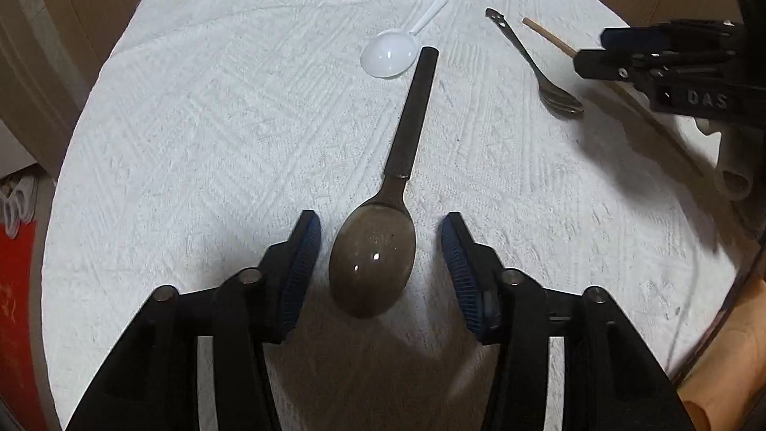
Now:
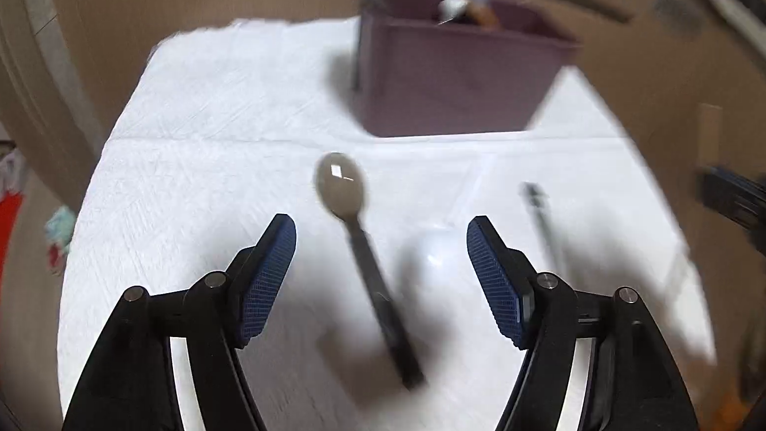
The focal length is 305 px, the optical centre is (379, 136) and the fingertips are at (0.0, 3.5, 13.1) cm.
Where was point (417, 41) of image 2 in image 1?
out of view
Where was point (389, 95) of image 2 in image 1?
out of view
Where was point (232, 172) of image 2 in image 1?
[214, 38]
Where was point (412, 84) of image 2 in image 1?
out of view
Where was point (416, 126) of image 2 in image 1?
out of view
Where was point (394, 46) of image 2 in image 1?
out of view
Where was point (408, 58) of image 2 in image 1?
out of view
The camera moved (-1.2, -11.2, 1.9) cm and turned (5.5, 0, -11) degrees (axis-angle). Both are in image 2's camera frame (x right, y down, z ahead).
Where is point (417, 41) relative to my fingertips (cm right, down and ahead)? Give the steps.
Match in image 1: out of view, so can't triangulate
Depth ≈ 18.9 cm
Right of the camera ≈ 2.5 cm
Down from the camera ≈ -6.1 cm
Offset = (right, down, depth) - fingertips = (2.5, -6.1, 18.9) - (0.0, 3.5, 13.1) = (2.5, -9.6, 5.8) cm
Would the fingertips close on that exact spot? no
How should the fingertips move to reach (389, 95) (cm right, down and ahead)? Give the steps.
Match in image 1: out of view, so can't triangulate
Depth ≈ 22.0 cm
Right of the camera = (x - centre x) · depth / focal length = (389 - 379) · 22.0 / 305 = 0.7 cm
Down from the camera = (y - centre y) · depth / focal length = (95 - 136) · 22.0 / 305 = -3.0 cm
Offset = (right, down, depth) - fingertips = (0.7, -3.0, 22.0) - (0.0, 3.5, 13.1) = (0.7, -6.5, 8.9) cm
Would the fingertips close on that exact spot? no
